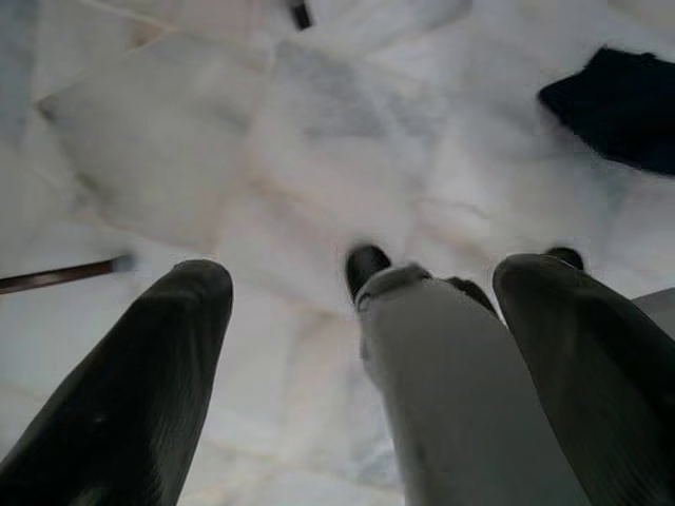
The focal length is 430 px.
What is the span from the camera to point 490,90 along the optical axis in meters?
0.60

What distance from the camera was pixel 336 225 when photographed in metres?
0.61

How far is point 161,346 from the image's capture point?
6.4 centimetres

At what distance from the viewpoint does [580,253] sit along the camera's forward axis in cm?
61.6

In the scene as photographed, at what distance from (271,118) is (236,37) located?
122 mm

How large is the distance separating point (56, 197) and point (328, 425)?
522 mm

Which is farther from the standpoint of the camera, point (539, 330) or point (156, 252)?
point (156, 252)

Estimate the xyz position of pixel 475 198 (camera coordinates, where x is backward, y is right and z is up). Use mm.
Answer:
(-610, 189, 79)

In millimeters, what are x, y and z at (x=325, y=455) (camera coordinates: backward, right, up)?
(-647, -26, -305)

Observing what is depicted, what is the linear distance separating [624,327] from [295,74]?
0.60 metres

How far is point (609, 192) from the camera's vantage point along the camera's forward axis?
60.5 cm

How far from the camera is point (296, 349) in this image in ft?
2.07

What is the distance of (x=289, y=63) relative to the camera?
59.5cm

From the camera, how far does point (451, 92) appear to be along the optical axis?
0.60 m

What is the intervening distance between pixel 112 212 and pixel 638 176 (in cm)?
75.4

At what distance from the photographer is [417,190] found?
0.61 metres

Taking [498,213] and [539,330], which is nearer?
[539,330]

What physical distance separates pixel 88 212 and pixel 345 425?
49.1cm

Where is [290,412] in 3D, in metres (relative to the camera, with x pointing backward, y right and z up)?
(-0.641, -0.078, -0.237)

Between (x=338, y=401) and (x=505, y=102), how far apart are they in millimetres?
493
